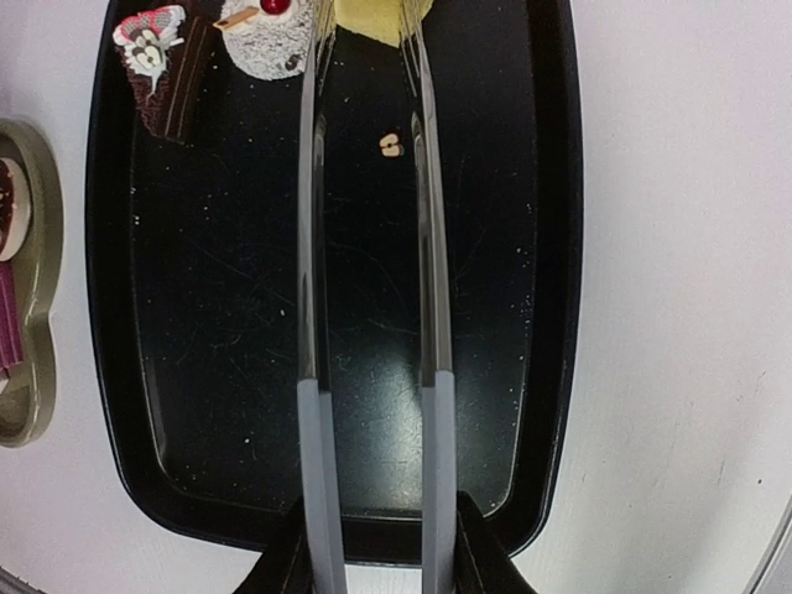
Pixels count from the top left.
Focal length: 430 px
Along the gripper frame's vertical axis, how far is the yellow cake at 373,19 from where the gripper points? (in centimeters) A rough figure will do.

It's 13 cm up.

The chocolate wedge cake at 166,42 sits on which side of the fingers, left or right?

Left, I think.

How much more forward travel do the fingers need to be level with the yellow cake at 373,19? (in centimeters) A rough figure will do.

About 16 cm along the axis.

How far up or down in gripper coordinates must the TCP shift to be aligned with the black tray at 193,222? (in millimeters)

It's 33 mm up in the gripper's frame.

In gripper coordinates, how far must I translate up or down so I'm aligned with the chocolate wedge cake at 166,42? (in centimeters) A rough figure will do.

Shift 13 cm up.

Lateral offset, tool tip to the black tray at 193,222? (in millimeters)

98 mm left, roughly.

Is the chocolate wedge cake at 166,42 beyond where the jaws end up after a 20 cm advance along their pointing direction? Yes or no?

no

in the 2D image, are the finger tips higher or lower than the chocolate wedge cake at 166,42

The finger tips are lower in the 2D image.

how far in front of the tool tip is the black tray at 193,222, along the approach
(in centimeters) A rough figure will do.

Estimated 14 cm.

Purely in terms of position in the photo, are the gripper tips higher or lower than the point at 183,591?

The gripper tips are higher in the photo.

